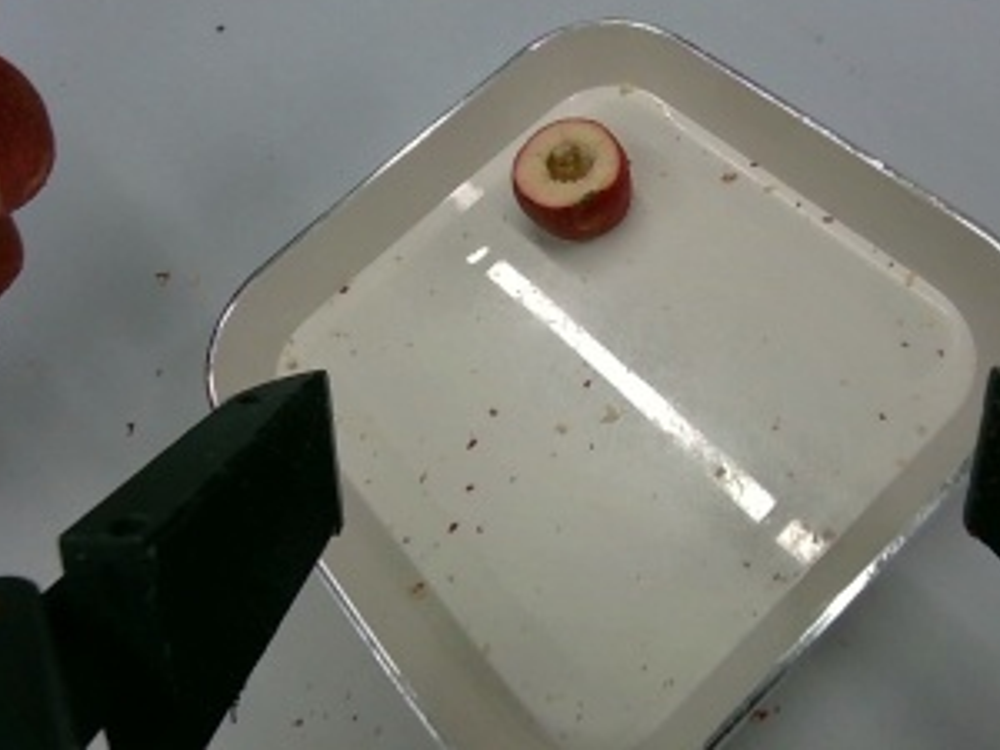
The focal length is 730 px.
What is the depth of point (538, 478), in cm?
16.6
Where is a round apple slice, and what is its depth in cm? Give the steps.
Position in the image: (568, 161)
Edges: (532, 137), (617, 222)
Apparent span = √((617 - 532)² + (222 - 137)²) = 120 px
Actual span ≈ 3.0 cm
Distance from the camera = focal length × actual span / apparent span = 730 × 3.0 / 120 = 18.2 cm
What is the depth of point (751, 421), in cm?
16.2
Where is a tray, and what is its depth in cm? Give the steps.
Position in the image: (658, 408)
Edges: (367, 637), (831, 136)
Apparent span = √((831 - 367)² + (637 - 136)²) = 683 px
Actual span ≈ 15.6 cm
Distance from the camera = focal length × actual span / apparent span = 730 × 15.6 / 683 = 16.7 cm
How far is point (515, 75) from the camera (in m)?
0.199
